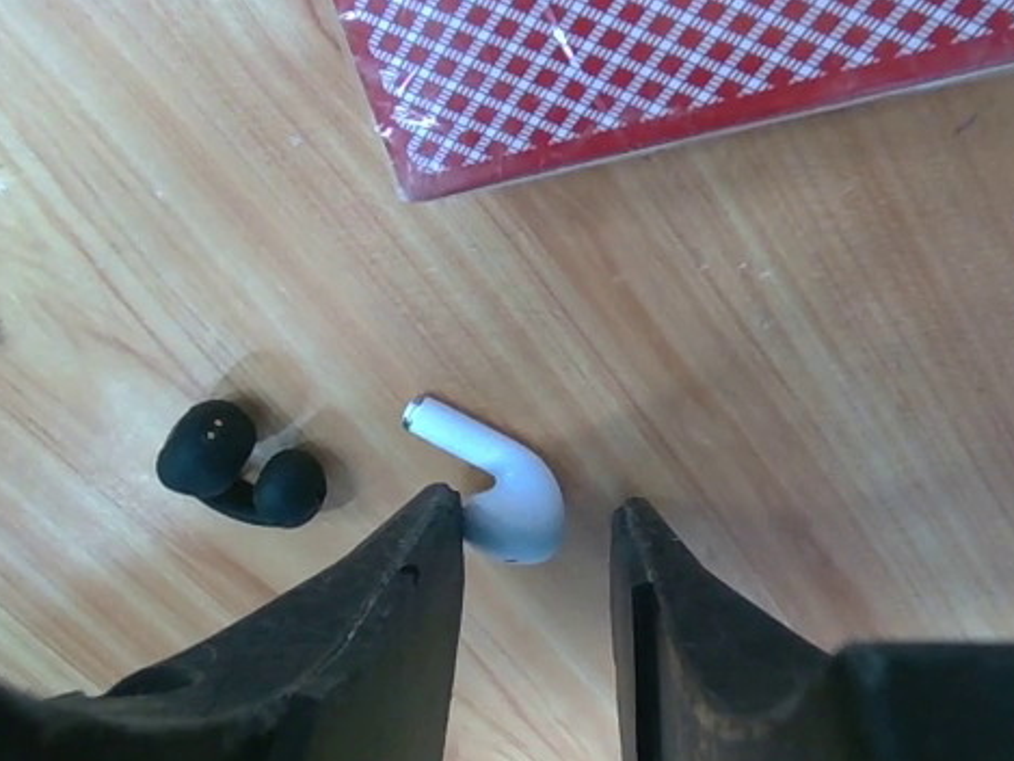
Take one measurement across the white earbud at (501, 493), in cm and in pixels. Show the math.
True size ~ 2.9 cm
Endpoints: (456, 409), (539, 561)
Size in the image = sqrt((539 - 456)**2 + (561 - 409)**2) = 173 px
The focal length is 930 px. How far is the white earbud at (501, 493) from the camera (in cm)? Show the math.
Distance from the camera = focal length * true size / size in the image = 930 * 2.9 / 173 = 15.6 cm
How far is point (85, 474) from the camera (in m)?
0.171
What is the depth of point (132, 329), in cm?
15.2
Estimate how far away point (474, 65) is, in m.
0.100
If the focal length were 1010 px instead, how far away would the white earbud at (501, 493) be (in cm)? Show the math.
Distance from the camera = focal length * true size / size in the image = 1010 * 2.9 / 173 = 16.9 cm
